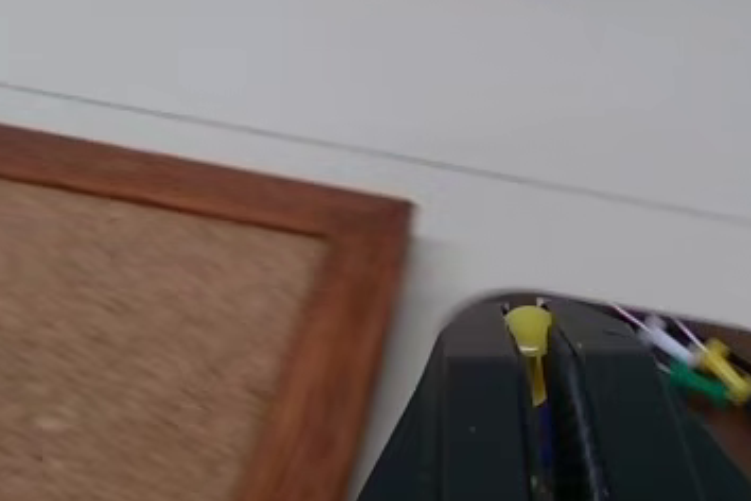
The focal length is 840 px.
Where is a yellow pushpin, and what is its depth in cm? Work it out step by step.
Location: (711, 359)
Opposite edges: (702, 348), (750, 396)
Size in pixels = √((750 - 702)² + (396 - 348)²) = 68 px
Real size ≈ 1.5 cm
Distance = focal length · real size / size in pixels = 840 · 1.5 / 68 = 18.5 cm
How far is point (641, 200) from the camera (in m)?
0.261
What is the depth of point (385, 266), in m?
0.198
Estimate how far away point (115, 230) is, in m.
0.197
